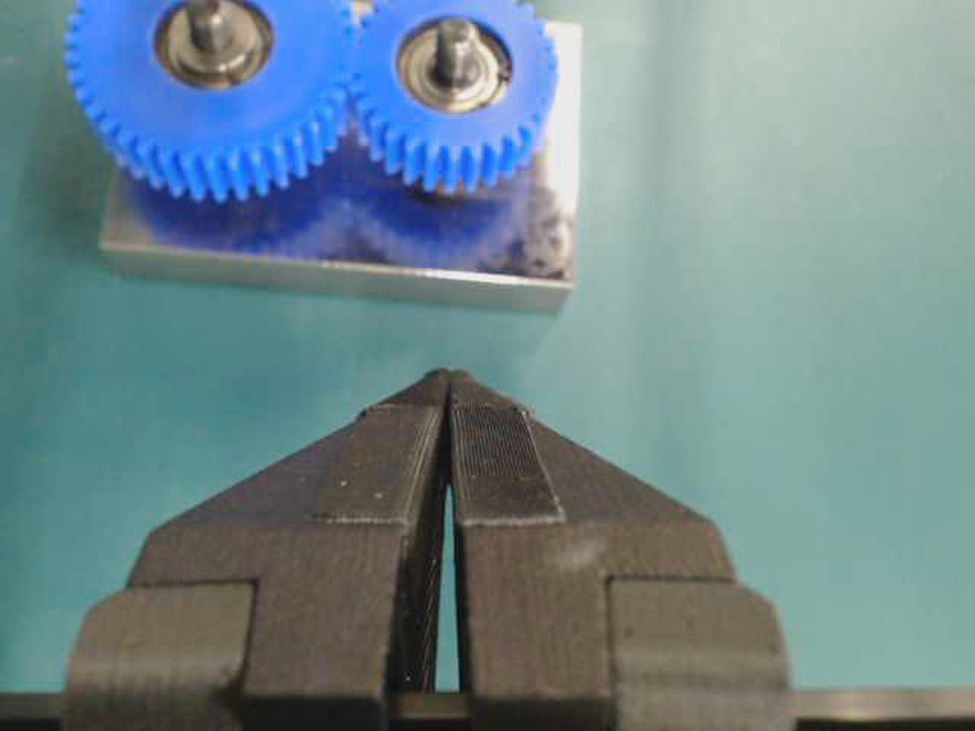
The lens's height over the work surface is 29 centimeters.
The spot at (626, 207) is 0 centimeters above the work surface.
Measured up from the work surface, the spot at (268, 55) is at 6 centimeters.
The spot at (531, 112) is 6 centimeters above the work surface.
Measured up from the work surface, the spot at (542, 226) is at 2 centimeters.
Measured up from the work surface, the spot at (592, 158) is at 0 centimeters.
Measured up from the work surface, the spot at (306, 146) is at 5 centimeters.
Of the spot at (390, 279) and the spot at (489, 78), the spot at (390, 279) is lower.
